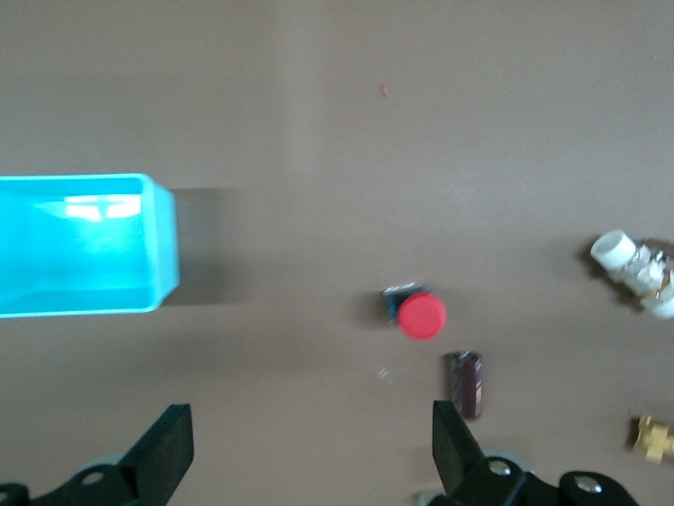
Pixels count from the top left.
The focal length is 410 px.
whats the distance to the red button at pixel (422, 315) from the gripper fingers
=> 7 in
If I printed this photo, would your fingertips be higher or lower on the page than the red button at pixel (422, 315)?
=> lower
